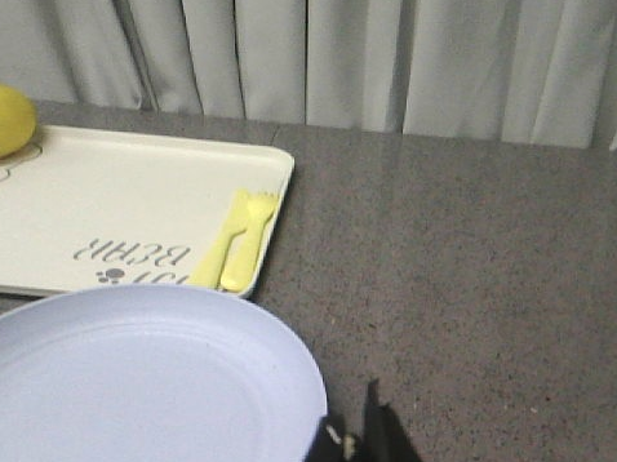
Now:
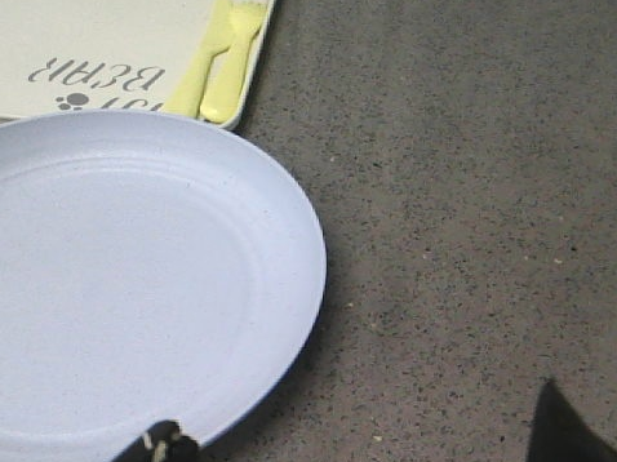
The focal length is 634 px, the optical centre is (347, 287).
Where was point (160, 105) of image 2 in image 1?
[186, 277]
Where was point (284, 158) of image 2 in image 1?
[291, 320]
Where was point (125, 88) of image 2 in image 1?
[156, 264]
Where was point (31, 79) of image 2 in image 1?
[76, 257]
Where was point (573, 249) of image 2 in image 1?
[547, 399]
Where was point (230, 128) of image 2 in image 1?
[246, 296]
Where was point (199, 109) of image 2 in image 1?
[219, 280]
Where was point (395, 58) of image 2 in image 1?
[387, 236]
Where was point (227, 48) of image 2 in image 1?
[244, 230]
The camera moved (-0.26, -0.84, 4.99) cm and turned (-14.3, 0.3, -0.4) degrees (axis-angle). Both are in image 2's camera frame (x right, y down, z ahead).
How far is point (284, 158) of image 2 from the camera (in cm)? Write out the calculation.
Match in image 1: (291, 320)
Lens distortion: small
With the camera's turn undone = (291, 320) rotated by (14.3, -0.3, 0.4) degrees = (287, 160)
Parallax in x = 287 - 284 = 3 px, too small to triangulate
Estimated depth ≈ 39.1 cm
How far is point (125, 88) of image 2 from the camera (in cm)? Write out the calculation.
Match in image 1: (156, 264)
Lens distortion: small
With the camera's turn undone = (156, 264) rotated by (14.3, -0.3, 0.4) degrees = (145, 99)
Parallax in x = 145 - 125 = 20 px
Pixels from centre = 145 - 347 = -202 px
Depth = (focal length × move right - pixels from centre × move ahead) / parallax = (634 × (-0.26) - (-202) × 4.99) / 20 = (-164.84 - (-1007.98)) / 20 = 843.14 / 20 = 42.2 cm
